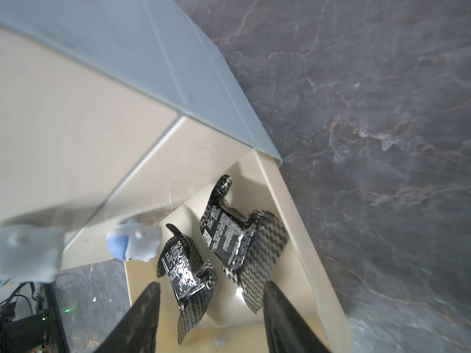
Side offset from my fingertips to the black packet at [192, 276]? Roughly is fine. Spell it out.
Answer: seventeen millimetres left
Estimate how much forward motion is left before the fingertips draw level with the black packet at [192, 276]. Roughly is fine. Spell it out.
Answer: fifty-five millimetres
